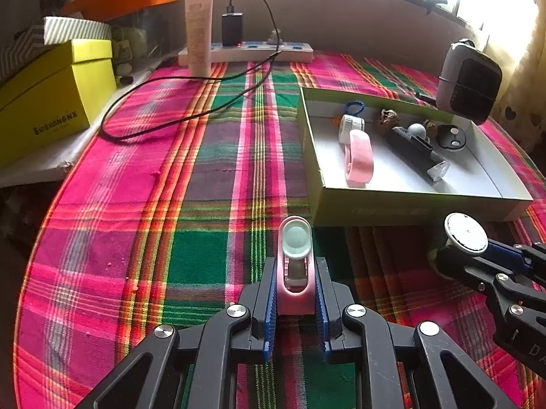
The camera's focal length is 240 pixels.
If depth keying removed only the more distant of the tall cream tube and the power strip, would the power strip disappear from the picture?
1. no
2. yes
2
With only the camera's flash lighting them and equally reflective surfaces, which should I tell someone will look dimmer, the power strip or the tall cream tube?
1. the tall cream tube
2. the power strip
2
